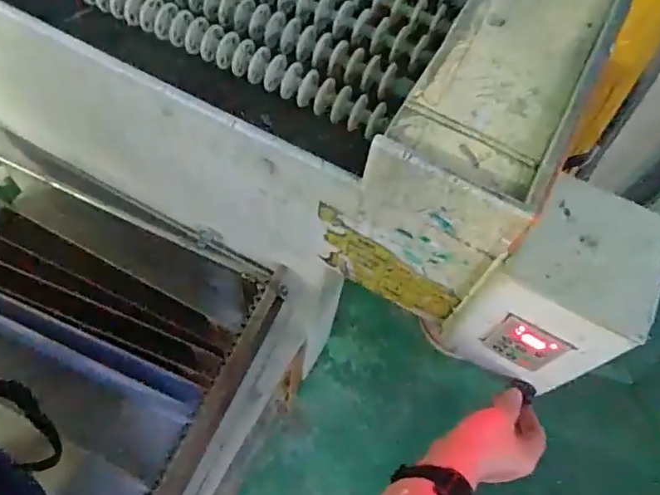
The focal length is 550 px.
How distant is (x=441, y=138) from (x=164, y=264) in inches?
25.61

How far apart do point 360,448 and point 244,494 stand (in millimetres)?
290

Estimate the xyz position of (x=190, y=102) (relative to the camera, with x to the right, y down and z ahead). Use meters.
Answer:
(-0.138, -0.143, 0.541)

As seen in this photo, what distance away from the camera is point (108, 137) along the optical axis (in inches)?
28.11

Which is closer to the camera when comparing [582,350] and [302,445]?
[582,350]

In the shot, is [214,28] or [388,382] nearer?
[214,28]

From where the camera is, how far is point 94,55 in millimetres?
559

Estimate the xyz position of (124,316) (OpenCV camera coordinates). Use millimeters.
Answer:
(-276, 93, 735)

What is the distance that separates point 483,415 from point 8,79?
71.9 cm

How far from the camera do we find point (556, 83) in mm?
513

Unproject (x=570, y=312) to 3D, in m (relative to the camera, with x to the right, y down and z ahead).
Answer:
(0.201, 0.055, 0.471)

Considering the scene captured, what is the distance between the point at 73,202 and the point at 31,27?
1.478ft

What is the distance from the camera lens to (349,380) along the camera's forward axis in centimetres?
142.2

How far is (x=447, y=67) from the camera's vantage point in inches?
19.99

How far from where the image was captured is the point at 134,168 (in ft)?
2.467

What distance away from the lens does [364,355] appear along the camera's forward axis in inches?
57.54

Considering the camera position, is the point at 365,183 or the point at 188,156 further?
the point at 188,156

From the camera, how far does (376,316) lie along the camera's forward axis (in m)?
1.519

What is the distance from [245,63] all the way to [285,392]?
0.862 m

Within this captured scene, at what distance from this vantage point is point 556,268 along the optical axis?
0.484m

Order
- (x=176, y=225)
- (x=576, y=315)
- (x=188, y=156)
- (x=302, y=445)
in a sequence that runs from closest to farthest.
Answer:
(x=576, y=315) < (x=188, y=156) < (x=176, y=225) < (x=302, y=445)

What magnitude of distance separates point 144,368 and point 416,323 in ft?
3.022

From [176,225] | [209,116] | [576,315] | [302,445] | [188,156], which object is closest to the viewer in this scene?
[576,315]
